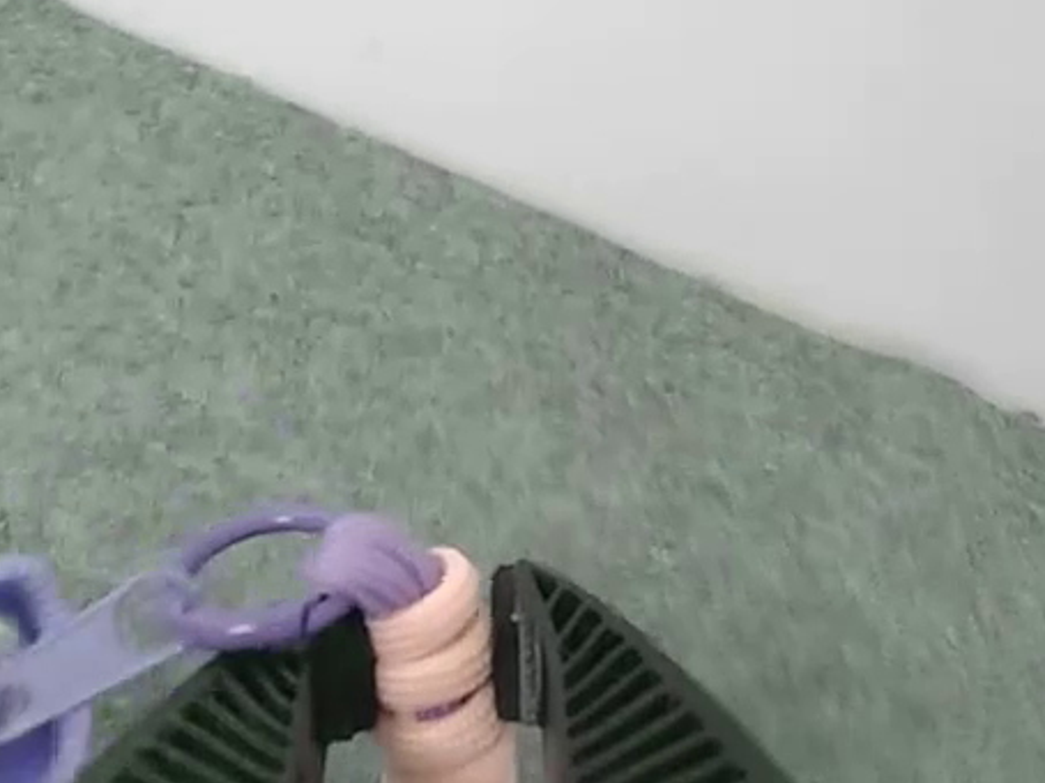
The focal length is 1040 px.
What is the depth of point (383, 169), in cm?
42.4
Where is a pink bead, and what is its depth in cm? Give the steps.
Pixel: (433, 685)
Endpoints: (382, 754), (512, 740)
Span in the image = √((512 - 382)² + (754 - 740)²) = 131 px
Physical span ≈ 1.6 cm
Distance from the camera = focal length · physical span / span in the image = 1040 · 1.6 / 131 = 12.7 cm
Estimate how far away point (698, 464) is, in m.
0.379
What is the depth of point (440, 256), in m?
0.405
